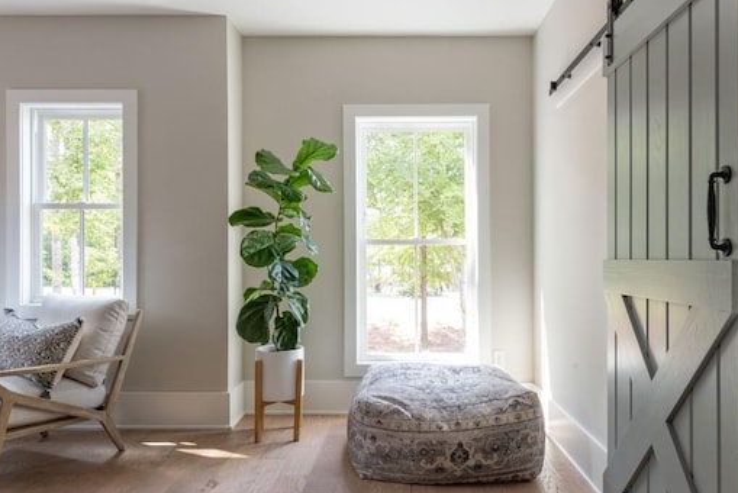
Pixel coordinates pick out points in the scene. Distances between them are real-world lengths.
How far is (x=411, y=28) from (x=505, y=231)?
157 centimetres

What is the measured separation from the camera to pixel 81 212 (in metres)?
3.92

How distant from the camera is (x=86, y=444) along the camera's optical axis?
11.1 ft

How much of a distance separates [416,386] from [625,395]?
1.22 metres

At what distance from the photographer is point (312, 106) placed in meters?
4.06

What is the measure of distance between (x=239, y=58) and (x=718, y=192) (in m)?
3.43

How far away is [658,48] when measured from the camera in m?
1.84

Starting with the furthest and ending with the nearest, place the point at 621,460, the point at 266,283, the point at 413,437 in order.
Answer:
the point at 266,283, the point at 413,437, the point at 621,460

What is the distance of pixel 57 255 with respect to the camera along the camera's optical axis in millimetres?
3930

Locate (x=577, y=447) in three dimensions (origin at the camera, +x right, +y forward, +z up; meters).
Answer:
(1.09, 2.78, -1.05)

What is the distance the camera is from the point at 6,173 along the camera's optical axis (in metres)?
3.85

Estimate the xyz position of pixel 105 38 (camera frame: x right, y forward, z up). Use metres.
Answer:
(-1.74, 3.86, 1.37)

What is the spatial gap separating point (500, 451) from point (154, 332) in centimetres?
238

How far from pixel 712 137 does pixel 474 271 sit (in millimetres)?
2557

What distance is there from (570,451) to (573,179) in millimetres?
1487

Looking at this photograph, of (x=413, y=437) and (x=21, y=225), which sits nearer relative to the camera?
(x=413, y=437)

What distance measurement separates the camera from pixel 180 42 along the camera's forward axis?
382cm

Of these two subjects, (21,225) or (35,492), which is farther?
(21,225)

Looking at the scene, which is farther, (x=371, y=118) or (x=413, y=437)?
(x=371, y=118)

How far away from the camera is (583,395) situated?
2723 mm

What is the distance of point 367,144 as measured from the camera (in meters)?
4.14

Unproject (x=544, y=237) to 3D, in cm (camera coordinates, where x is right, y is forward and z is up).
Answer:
(116, 359, 6)

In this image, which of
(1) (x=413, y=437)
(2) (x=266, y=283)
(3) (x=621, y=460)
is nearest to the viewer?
(3) (x=621, y=460)
